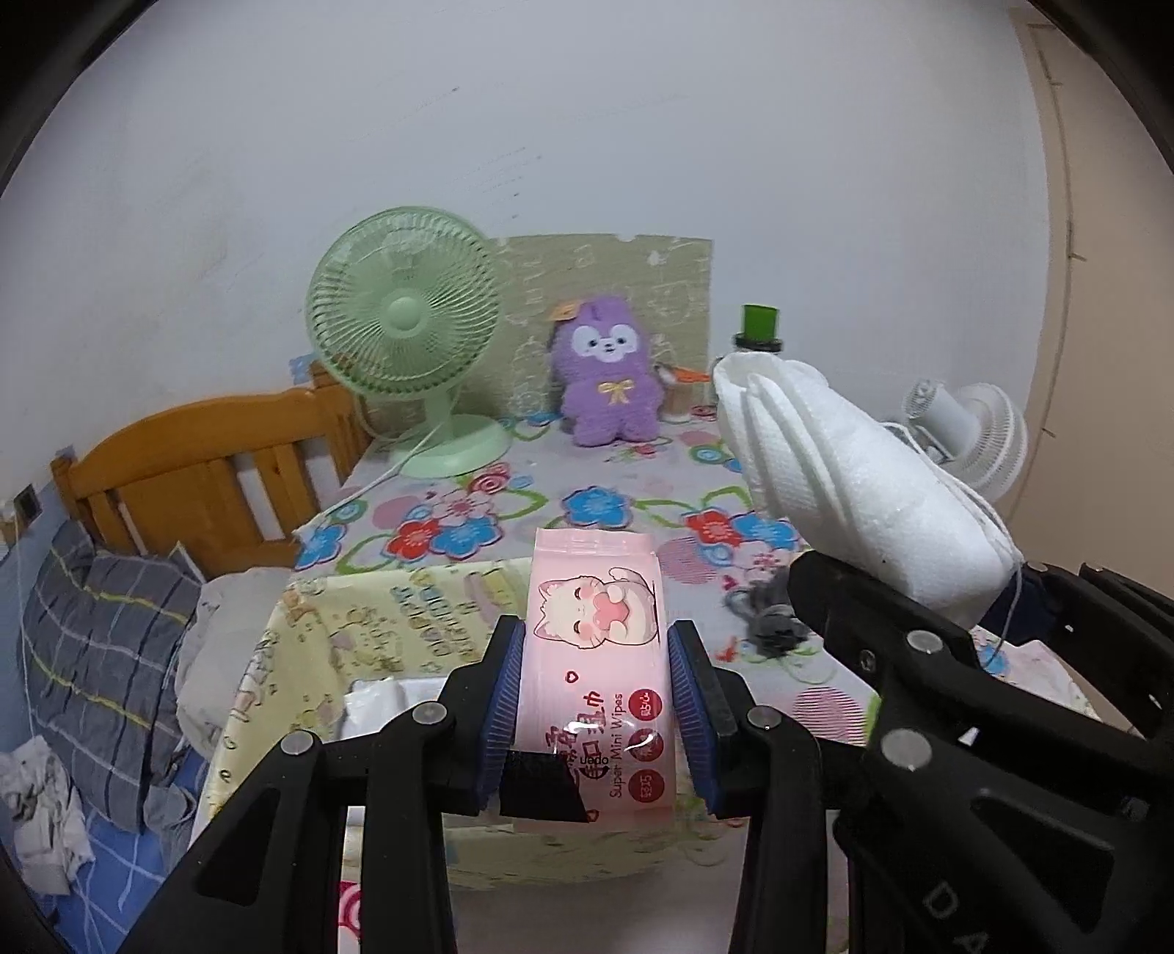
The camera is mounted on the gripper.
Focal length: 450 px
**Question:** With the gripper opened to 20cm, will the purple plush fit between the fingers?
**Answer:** yes

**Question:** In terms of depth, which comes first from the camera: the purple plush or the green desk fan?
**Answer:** the green desk fan

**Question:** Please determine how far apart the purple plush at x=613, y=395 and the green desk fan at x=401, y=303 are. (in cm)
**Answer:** 29cm

